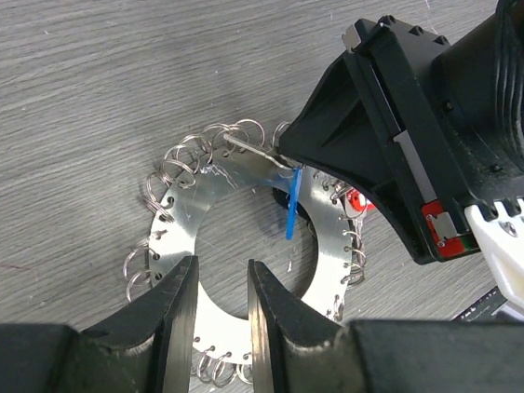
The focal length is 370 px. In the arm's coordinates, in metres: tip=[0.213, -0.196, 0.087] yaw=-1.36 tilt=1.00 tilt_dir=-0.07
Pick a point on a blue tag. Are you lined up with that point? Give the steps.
Blue tag: pixel (295, 188)
Going straight down, the gripper lands at: (172, 258)
Error right in the image: about 0.078 m
Error up in the image: about 0.046 m
Image right, in the arm's axes = (cos(yaw), sin(yaw)) = (cos(-1.36), sin(-1.36)) = (0.209, -0.978)
Image up, in the arm's axes = (-sin(yaw), cos(yaw)) = (0.978, 0.209)
Move = error right * image right + error up * image up = 0.078 * (0.209, -0.978) + 0.046 * (0.978, 0.209) = (0.061, -0.067) m
New position = tip + move = (0.213, -0.196) + (0.061, -0.067) = (0.274, -0.263) m
Distance to move = sqrt(0.061^2 + (-0.067)^2) = 0.091 m
Lined up (within 0.02 m)? 0.091 >= 0.02, so no
